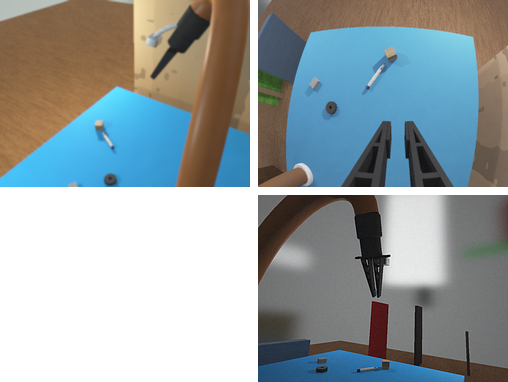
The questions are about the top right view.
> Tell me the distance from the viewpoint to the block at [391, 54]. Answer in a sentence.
Its depth is about 38.2 cm.
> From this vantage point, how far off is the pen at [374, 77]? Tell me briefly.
39.6 cm from the camera.
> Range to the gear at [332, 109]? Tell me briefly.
Approximately 39.9 cm.
